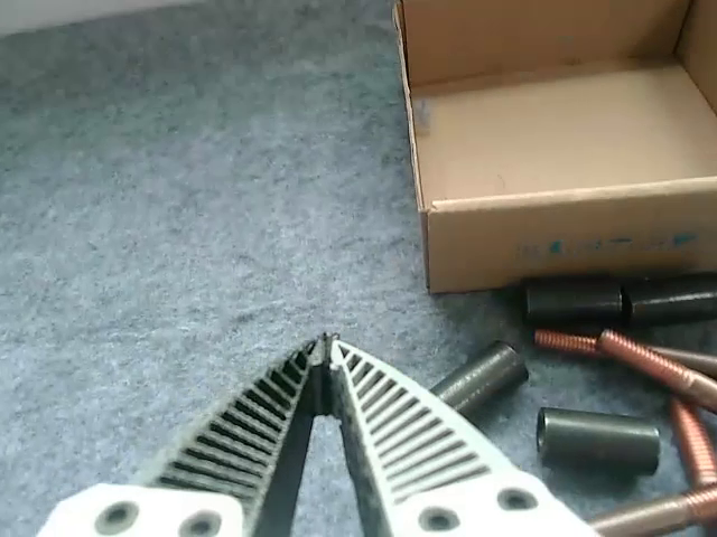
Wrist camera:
pixel <272, 95> z distance from camera = 0.31 m
pixel <390, 198> z distance from camera = 0.25 m
pixel <618, 161> z distance from camera = 0.24 m
the box wall at <560, 235> z distance from camera = 0.18 m
pixel <541, 112> z distance from camera = 0.26 m
pixel <342, 94> z distance from camera = 0.30 m
pixel <81, 64> observed depth = 0.37 m
pixel <385, 520> depth from viewpoint = 0.08 m
